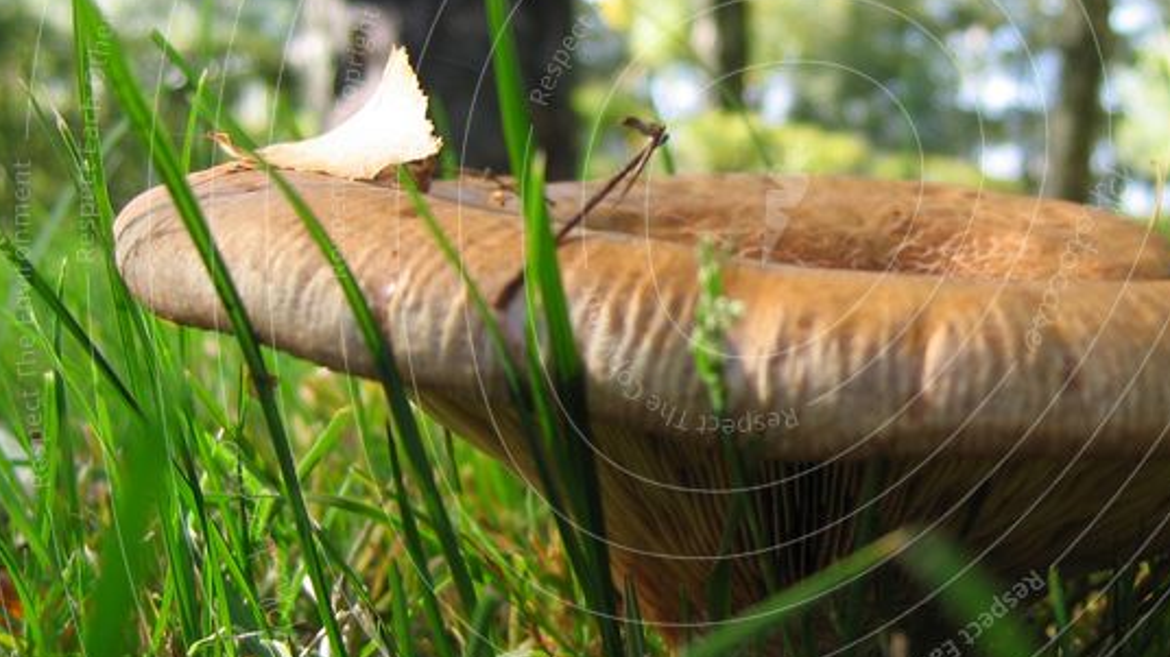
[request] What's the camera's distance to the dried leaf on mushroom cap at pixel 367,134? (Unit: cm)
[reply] Relative to the camera, the dried leaf on mushroom cap at pixel 367,134 sits at a depth of 15.8 cm.
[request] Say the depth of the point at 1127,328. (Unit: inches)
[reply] The distance from the camera to the point at 1127,328 is 5.1 in.
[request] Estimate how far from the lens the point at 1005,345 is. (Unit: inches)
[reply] From where the picture was taken, the point at 1005,345 is about 4.9 in away.
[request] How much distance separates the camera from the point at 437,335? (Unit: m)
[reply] Relative to the camera, the point at 437,335 sits at a depth of 0.129 m.
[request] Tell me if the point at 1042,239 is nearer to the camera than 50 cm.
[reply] yes
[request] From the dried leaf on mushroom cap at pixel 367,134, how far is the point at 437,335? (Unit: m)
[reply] Measured in 3D, the distance from the dried leaf on mushroom cap at pixel 367,134 to the point at 437,335 is 0.037 m.
